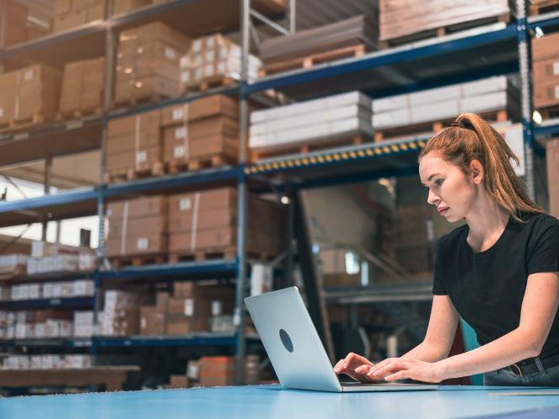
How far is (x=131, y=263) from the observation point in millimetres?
7999

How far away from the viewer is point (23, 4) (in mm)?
10360

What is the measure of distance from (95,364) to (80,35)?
436 cm

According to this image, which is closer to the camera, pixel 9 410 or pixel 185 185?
pixel 9 410

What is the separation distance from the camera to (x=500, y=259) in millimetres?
2167

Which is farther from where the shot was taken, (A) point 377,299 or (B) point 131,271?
(A) point 377,299

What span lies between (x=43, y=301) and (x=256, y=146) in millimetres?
3917

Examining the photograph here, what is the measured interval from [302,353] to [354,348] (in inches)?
240

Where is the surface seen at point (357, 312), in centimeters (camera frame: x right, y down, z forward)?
(154, 204, 1259)

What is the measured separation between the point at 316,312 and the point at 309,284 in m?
0.35

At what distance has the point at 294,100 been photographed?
7936 millimetres

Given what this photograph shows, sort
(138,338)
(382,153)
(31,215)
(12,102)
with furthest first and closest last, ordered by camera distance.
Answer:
(31,215), (12,102), (138,338), (382,153)

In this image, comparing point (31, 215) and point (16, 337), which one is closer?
point (16, 337)

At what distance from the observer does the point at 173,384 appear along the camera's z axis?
276 inches

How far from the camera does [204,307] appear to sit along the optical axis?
23.6ft

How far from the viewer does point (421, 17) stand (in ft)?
19.9

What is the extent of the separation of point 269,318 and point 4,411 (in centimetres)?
86

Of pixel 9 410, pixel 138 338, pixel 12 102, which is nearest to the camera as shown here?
pixel 9 410

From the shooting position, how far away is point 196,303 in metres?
7.10

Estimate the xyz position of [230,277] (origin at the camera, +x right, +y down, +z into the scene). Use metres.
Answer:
(-0.66, 0.93, 8.59)

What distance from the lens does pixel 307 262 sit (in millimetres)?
7562

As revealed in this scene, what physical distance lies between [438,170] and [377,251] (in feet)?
47.4

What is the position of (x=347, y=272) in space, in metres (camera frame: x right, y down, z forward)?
(1.57, 1.46, 14.66)
